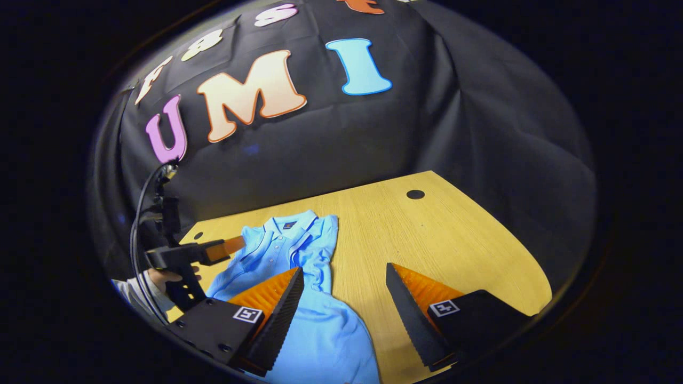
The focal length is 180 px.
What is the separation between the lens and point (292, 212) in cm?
53.5

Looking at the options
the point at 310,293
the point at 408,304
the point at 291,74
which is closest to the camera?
the point at 408,304

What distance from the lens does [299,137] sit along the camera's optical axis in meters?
0.49

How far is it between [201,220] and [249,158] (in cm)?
45.1

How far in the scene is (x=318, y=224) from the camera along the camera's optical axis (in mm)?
442

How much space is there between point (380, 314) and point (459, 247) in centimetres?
20.8

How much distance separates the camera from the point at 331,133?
19.72 inches

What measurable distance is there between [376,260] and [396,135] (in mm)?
458

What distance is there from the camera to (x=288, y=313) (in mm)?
84

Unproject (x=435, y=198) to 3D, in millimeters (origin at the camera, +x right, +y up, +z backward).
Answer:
(265, -8, -429)

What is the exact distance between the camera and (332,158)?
1.787ft

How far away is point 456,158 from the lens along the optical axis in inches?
23.91

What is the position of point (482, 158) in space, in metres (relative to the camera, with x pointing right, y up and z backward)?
(0.646, 0.196, -0.565)

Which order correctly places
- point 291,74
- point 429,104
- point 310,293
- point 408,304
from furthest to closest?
point 429,104, point 291,74, point 310,293, point 408,304

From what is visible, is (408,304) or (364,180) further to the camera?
(364,180)

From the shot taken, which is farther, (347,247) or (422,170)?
(422,170)

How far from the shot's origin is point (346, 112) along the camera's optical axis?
0.47 metres

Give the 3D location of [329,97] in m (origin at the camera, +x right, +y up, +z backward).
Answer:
(-0.038, 0.348, -0.444)

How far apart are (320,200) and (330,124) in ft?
0.93

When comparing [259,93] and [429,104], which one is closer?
[259,93]

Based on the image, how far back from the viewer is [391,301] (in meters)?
0.21

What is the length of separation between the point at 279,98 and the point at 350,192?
42.4cm

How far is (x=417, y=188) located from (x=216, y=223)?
77.5 centimetres
